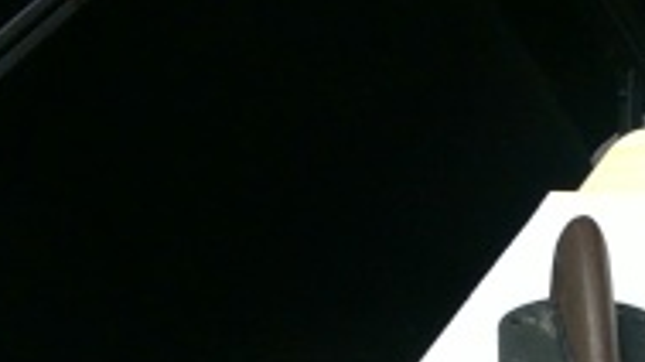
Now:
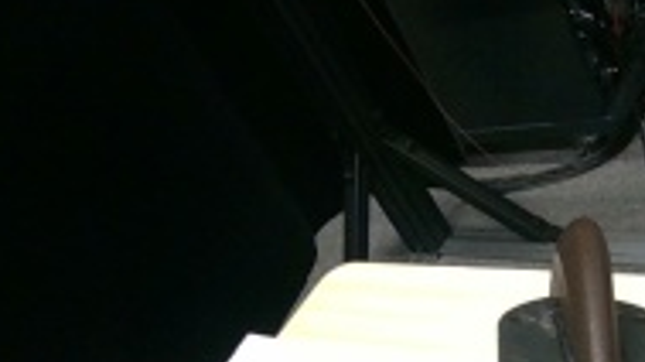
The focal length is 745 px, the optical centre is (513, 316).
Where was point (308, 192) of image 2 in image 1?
[583, 115]
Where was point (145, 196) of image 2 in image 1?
[446, 121]
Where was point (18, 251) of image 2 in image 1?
[353, 169]
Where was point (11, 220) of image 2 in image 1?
[348, 143]
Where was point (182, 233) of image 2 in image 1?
[477, 154]
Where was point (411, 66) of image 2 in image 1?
out of view
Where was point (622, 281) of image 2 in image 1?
out of view
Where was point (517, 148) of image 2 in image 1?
out of view
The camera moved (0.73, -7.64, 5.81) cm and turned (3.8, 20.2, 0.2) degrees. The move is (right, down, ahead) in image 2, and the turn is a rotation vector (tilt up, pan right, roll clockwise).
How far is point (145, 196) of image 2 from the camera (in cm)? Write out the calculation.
Match in image 1: (446, 121)
Lens distortion: small
Without the rotation = (446, 121) rotated by (-3.8, -20.2, -0.2) degrees = (163, 157)
Shift in y = 157 - 196 = -39 px
Pixels from centre = 157 - 316 = -159 px
Depth = (focal length * move down - pixels from centre * move ahead) / shift = (745 * (-7.64) - (-159) * 5.81) / (-39) = (-5691.8 - (-923.79)) / (-39) = -4768.01 / (-39) = 122.3 cm
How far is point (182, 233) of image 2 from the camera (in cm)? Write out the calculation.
Match in image 1: (477, 154)
Lens distortion: small
Without the rotation = (477, 154) rotated by (-3.8, -20.2, -0.2) degrees = (199, 195)
Shift in y = 195 - 233 = -38 px
Pixels from centre = 195 - 316 = -121 px
Depth = (focal length * move down - pixels from centre * move ahead) / shift = (745 * (-7.64) - (-121) * 5.81) / (-38) = (-5691.8 - (-703.01)) / (-38) = -4988.79 / (-38) = 131.3 cm
